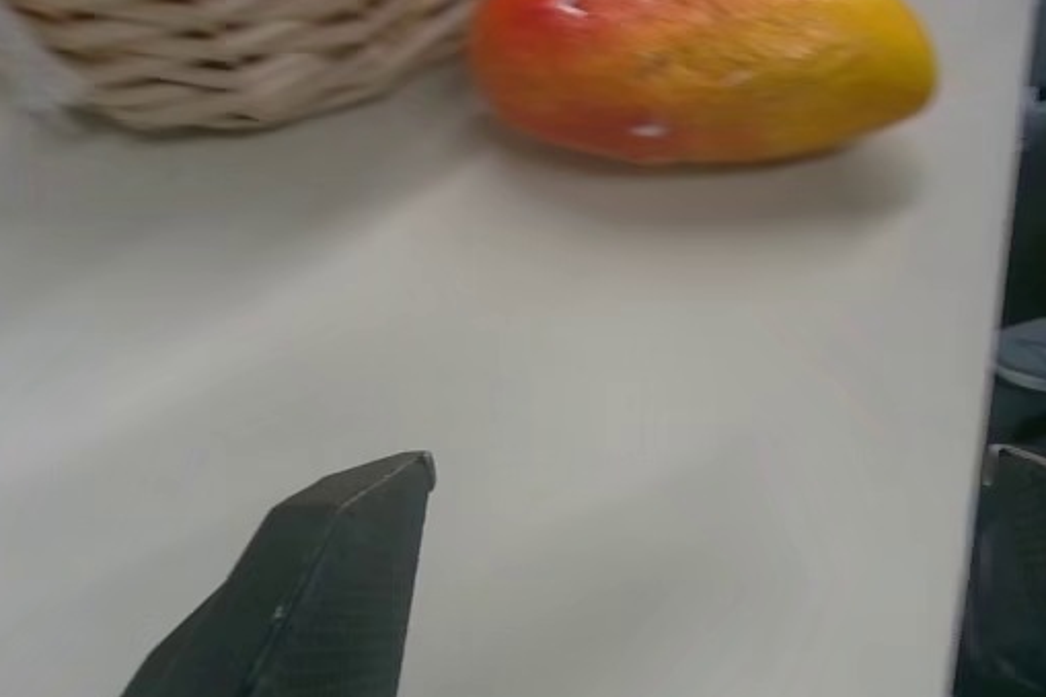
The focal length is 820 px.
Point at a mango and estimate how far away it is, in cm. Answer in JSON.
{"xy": [732, 54], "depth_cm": 18.2}
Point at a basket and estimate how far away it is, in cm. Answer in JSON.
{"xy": [161, 25], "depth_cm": 18.4}
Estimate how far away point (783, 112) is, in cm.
18.7
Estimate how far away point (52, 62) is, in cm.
19.5
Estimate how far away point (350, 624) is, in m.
0.073
